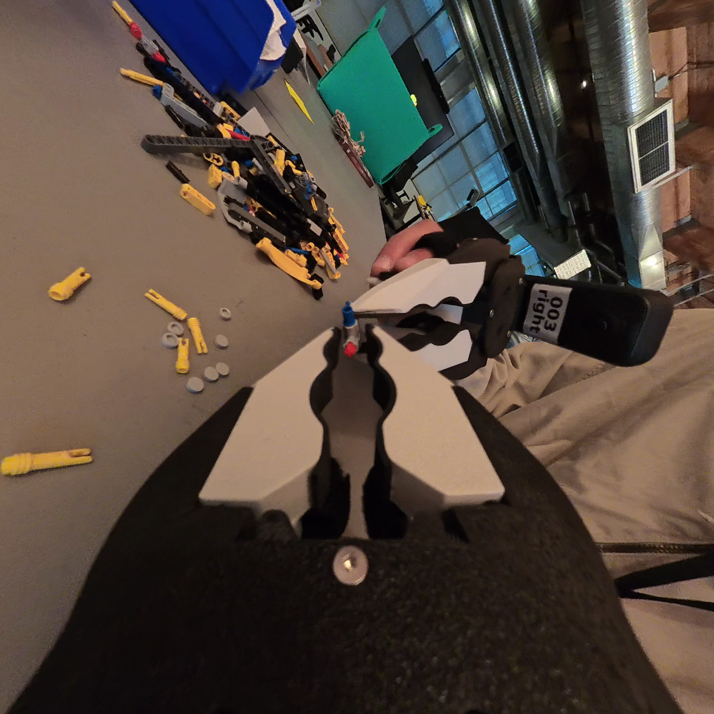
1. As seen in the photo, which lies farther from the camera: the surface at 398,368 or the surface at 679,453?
The surface at 679,453
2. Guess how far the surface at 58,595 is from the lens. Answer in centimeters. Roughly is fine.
9 cm
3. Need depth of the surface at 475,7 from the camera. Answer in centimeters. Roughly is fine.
414 cm
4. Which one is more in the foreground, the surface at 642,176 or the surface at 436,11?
The surface at 642,176
